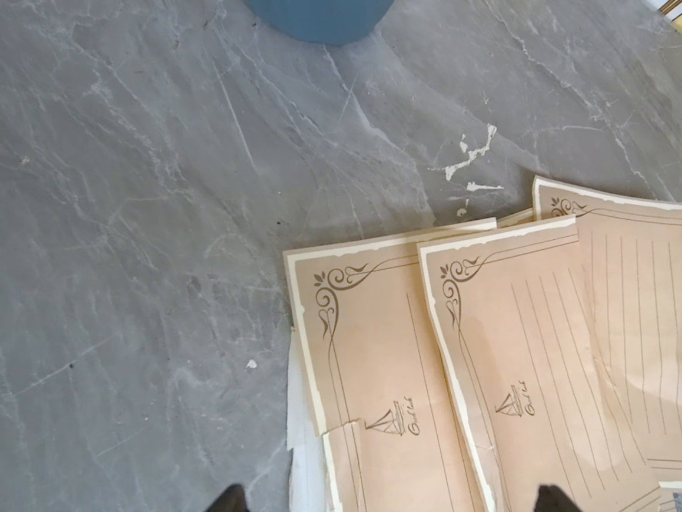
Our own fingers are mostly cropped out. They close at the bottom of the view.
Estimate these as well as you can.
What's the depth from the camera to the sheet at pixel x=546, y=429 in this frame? Its depth is about 0.227 metres.
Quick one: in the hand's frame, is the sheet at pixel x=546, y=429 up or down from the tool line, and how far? Go 0.084 metres down.
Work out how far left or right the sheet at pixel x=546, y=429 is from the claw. Should be 0.092 metres right.
